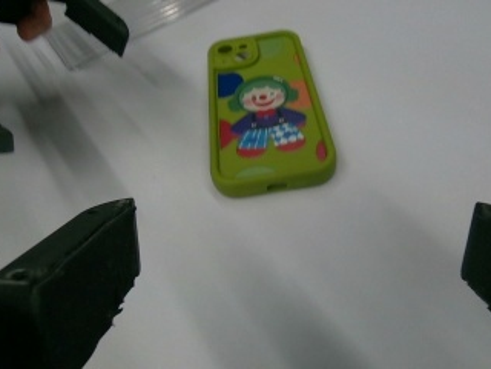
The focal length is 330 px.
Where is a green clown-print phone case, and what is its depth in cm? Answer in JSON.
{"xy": [272, 148], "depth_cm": 20.4}
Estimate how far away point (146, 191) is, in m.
0.21
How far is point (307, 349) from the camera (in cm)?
14.8
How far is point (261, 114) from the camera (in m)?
0.22
